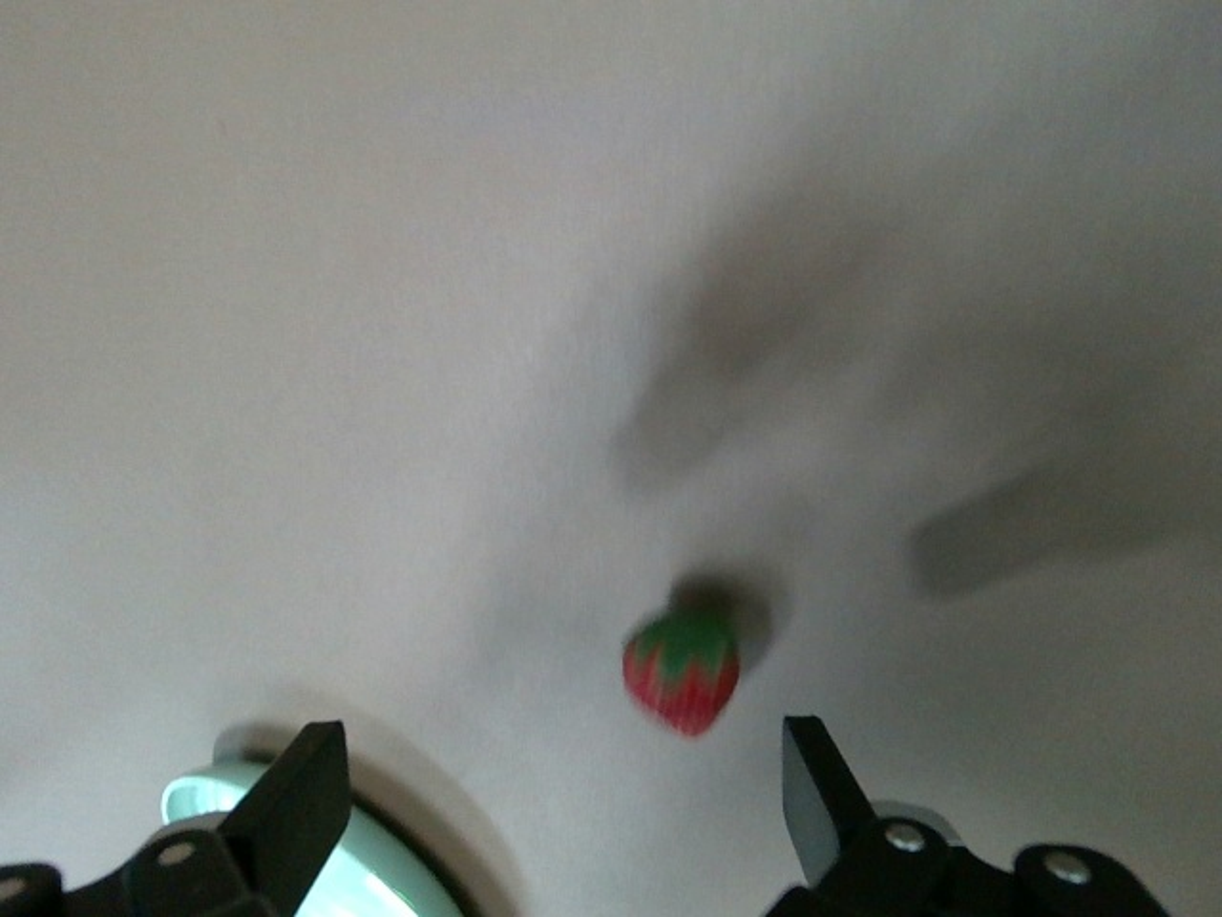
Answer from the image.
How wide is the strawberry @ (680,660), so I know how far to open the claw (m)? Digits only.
0.027
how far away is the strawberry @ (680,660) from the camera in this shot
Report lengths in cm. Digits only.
18.0
